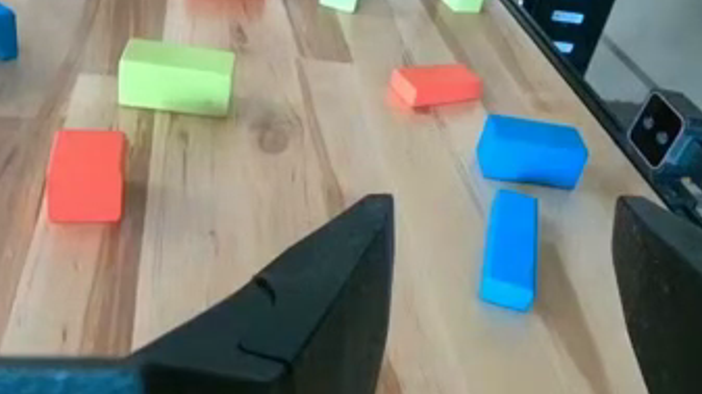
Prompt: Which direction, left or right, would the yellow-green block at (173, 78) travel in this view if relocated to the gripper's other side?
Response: right

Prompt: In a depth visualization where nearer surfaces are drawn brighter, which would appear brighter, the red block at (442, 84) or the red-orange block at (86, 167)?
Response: the red-orange block

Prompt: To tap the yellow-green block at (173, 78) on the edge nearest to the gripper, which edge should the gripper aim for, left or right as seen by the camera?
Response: right

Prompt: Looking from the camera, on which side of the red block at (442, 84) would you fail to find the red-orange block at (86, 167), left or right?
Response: right

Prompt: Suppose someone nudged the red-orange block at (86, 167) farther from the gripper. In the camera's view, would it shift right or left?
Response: left

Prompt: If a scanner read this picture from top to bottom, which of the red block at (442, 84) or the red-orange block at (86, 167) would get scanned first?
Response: the red block

